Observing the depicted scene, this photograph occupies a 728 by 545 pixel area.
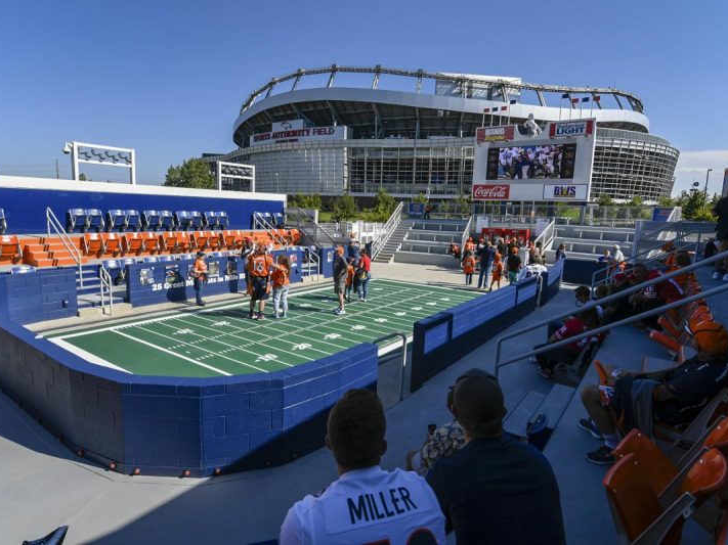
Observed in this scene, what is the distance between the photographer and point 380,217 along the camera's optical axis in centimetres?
4483

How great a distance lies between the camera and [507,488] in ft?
6.98

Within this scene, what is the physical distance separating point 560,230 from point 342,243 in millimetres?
14544

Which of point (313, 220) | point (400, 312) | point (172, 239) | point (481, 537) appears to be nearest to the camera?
point (481, 537)

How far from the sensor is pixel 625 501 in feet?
9.42

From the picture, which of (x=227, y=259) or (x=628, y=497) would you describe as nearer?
(x=628, y=497)

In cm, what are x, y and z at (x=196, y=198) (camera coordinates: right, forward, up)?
(-1068, 2868, 469)

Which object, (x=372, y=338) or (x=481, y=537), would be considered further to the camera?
(x=372, y=338)

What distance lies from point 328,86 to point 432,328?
77.0m

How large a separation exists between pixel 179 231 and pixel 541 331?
72.3 ft

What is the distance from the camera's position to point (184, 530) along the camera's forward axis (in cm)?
416

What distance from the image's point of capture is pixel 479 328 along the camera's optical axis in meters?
10.4

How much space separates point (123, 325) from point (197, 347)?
3075 mm

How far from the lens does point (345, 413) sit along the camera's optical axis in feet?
6.57

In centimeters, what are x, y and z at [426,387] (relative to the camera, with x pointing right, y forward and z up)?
(108, 790, -198)

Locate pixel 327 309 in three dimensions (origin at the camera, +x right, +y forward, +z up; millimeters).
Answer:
(-1206, 14798, -1198)

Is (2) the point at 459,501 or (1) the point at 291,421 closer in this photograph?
(2) the point at 459,501

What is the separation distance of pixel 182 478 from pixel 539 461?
4.22m

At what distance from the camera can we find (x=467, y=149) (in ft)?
212

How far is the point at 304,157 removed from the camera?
72.9 metres

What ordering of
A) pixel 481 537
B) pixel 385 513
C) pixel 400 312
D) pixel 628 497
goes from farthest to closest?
1. pixel 400 312
2. pixel 628 497
3. pixel 481 537
4. pixel 385 513

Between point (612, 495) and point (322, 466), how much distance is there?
335 cm

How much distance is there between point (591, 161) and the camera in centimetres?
2796
